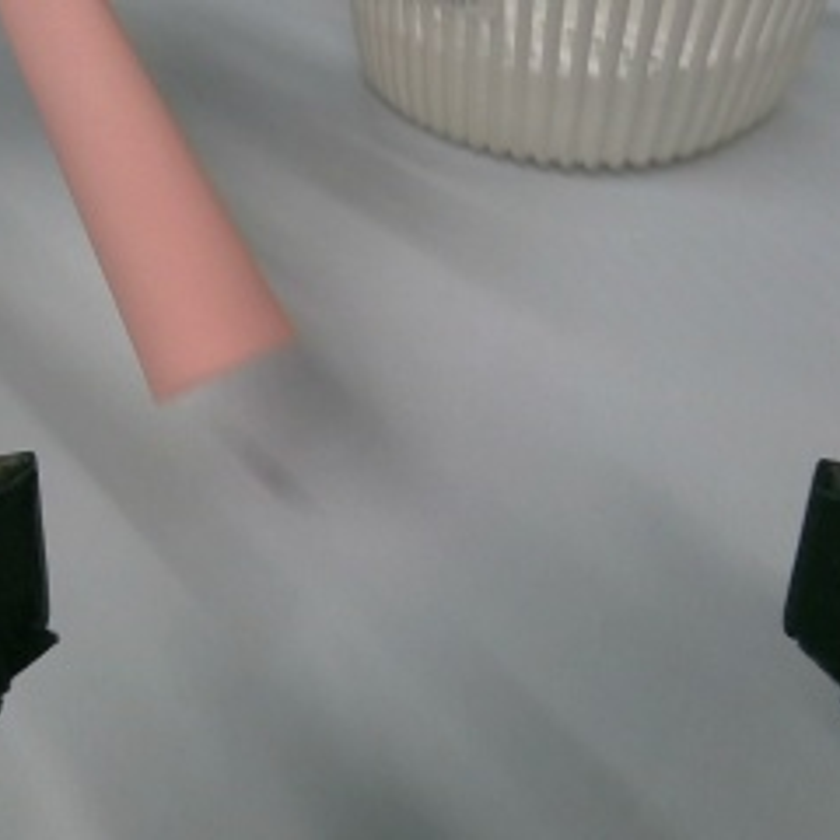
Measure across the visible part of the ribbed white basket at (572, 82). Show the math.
Actual span ≈ 12.5 cm
Edge pixels: (372, 84), (785, 84)
Span in pixels = 785 - 372 = 413 px
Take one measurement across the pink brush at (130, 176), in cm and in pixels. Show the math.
Actual span ≈ 2.2 cm
Edge pixels: (79, 201), (186, 151)
Span in pixels = √((186 - 79)² + (201 - 151)²) = 118 px
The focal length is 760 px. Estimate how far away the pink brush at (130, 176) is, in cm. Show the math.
Distance from the camera = focal length · actual span / span in pixels = 760 · 2.2 / 118 = 14.2 cm
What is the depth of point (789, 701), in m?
0.127
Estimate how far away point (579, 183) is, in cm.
22.4
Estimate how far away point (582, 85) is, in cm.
20.6
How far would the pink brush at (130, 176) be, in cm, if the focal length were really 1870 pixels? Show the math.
Distance from the camera = focal length · actual span / span in pixels = 1870 · 2.2 / 118 = 34.9 cm
